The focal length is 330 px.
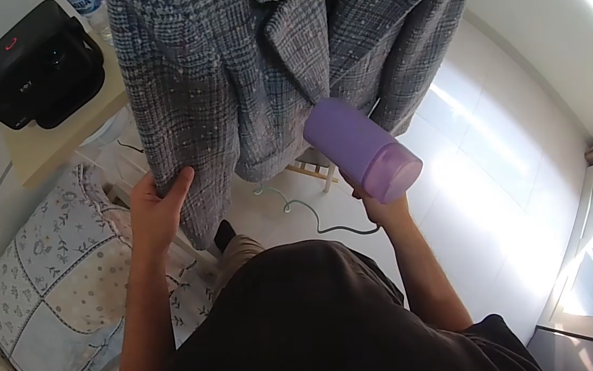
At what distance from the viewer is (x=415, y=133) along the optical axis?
59.53 inches

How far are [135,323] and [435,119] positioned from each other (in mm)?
1624

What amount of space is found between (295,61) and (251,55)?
2.39 inches

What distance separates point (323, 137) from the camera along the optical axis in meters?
0.46

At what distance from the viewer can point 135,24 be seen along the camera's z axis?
207mm

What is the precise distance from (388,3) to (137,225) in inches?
15.98

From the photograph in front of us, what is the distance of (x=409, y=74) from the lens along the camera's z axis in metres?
0.50

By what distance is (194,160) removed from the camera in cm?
40.9

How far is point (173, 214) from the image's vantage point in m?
0.40

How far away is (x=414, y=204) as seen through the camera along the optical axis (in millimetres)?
1484

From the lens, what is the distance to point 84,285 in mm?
653

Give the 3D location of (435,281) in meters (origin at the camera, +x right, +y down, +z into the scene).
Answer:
(0.200, 0.129, 0.418)

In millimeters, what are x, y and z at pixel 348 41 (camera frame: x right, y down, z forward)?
(71, -175, 377)

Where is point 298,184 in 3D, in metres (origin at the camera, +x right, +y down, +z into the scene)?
(0.011, -0.005, 1.554)

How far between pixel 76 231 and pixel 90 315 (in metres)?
0.23

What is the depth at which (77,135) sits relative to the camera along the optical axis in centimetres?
50.9
